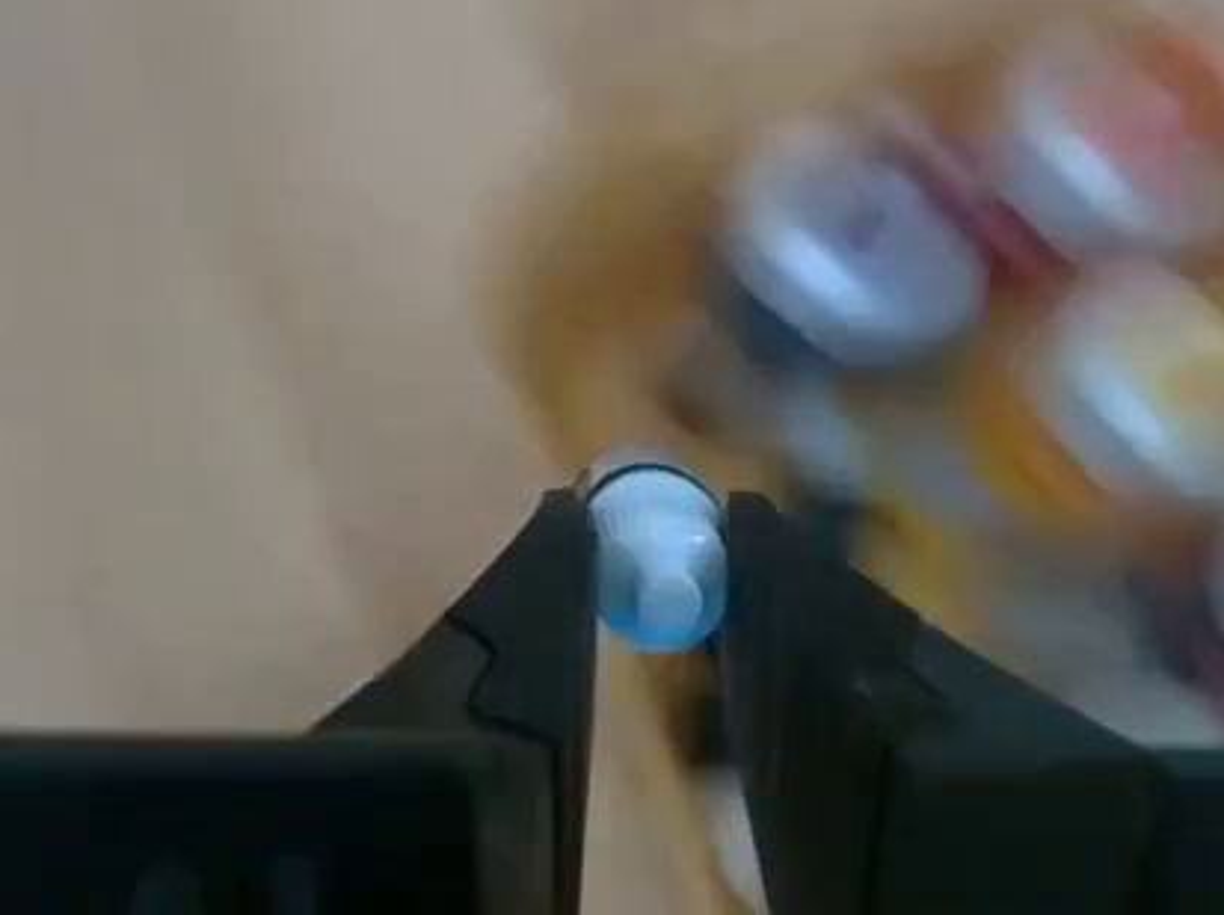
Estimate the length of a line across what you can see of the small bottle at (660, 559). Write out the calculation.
Real size ≈ 2.0 cm
Edges: (644, 461), (675, 651)
Size in pixels = sqrt((675 - 644)^2 + (651 - 461)^2) = 193 px
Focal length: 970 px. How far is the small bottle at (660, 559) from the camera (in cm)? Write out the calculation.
Distance = focal length * real size / size in pixels = 970 * 2.0 / 193 = 10.1 cm
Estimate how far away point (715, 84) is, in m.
0.256
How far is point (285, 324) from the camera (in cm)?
23.7
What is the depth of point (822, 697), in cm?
7.1
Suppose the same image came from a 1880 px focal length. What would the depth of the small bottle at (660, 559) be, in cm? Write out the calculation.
Distance = focal length * real size / size in pixels = 1880 * 2.0 / 193 = 19.5 cm
